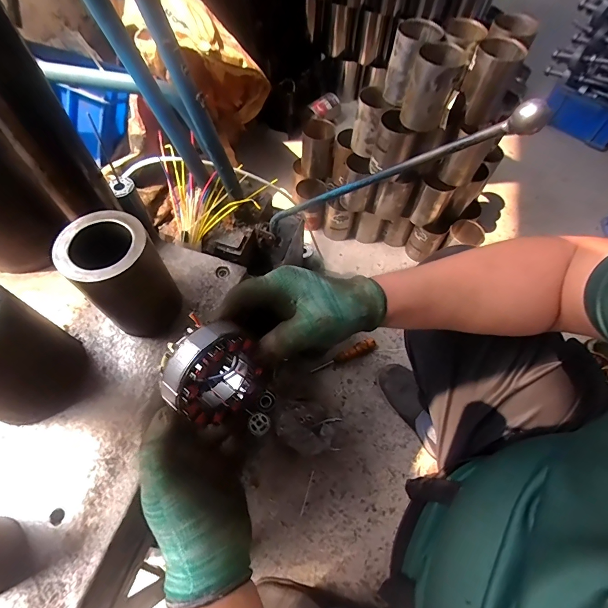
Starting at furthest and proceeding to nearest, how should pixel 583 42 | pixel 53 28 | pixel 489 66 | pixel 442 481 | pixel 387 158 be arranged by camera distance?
1. pixel 583 42
2. pixel 53 28
3. pixel 387 158
4. pixel 489 66
5. pixel 442 481

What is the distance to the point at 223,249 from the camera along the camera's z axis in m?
0.628

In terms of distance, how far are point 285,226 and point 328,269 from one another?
28.3 centimetres

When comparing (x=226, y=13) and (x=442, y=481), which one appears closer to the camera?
(x=442, y=481)

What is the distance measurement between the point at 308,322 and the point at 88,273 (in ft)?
0.721

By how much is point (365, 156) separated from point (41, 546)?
91.7 cm

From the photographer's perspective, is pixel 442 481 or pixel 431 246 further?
pixel 431 246

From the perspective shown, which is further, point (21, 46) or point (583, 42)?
point (583, 42)

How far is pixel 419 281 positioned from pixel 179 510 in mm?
283

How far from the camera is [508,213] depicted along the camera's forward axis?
1.147 meters

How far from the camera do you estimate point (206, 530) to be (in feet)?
0.806

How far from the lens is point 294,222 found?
2.587ft

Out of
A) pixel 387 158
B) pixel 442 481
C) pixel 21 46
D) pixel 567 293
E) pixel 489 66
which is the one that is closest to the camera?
pixel 21 46

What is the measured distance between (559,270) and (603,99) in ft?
4.325

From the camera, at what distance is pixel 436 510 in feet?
1.308

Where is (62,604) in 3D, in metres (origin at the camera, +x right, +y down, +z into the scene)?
(-0.221, 0.276, 0.320)

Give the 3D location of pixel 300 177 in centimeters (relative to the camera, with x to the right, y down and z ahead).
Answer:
(-1.1, -38.4, 105.5)

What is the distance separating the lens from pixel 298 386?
83.8 centimetres

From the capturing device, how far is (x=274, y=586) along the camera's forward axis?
0.660 metres

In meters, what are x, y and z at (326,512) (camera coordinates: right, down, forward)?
(0.047, 0.440, 0.737)

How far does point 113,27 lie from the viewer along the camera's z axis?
16.04 inches

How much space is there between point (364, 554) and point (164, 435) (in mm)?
649

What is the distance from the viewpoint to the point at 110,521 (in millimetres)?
352
